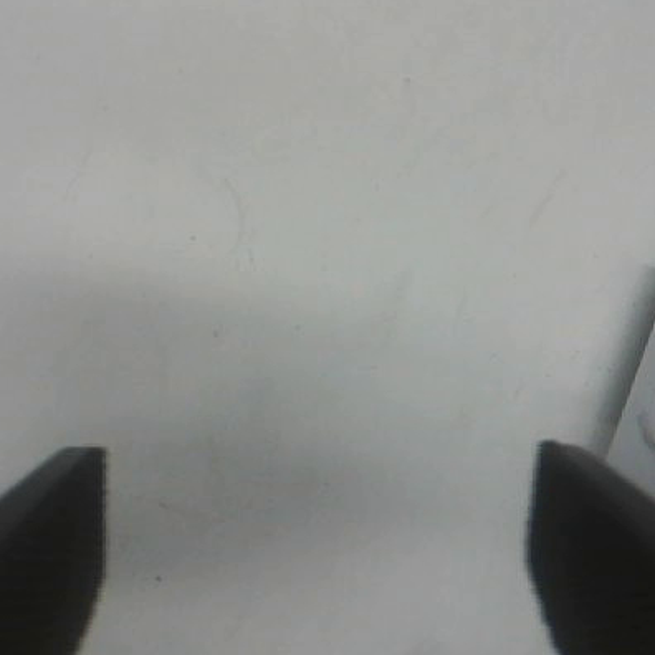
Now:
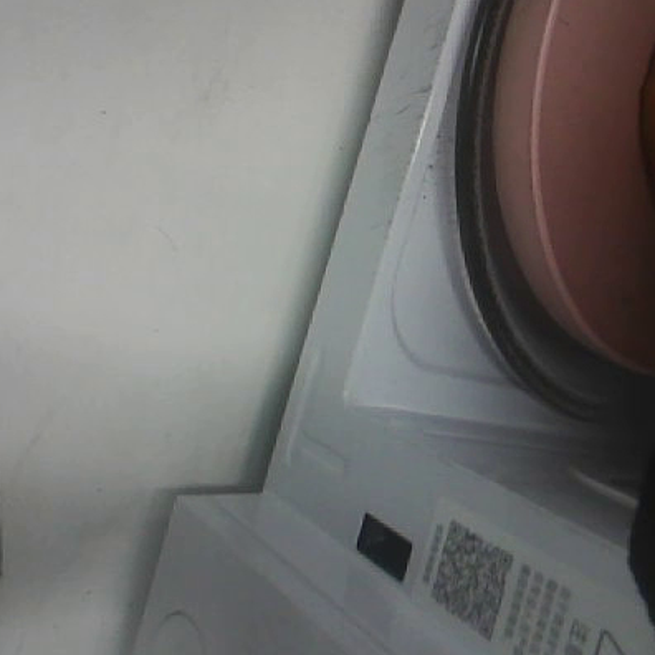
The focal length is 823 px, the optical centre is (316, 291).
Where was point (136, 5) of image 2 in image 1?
out of view
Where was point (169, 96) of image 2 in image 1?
out of view
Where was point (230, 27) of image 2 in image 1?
out of view
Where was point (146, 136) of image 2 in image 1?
out of view
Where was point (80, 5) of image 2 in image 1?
out of view
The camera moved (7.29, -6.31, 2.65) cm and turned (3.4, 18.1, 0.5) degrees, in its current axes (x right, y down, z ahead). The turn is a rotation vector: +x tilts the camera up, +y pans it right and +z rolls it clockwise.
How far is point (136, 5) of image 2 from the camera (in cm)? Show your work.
In image 1: out of view, so can't triangulate
Depth by eye: about 25.9 cm
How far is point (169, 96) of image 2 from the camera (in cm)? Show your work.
In image 1: out of view, so can't triangulate
Depth by eye: about 27.1 cm
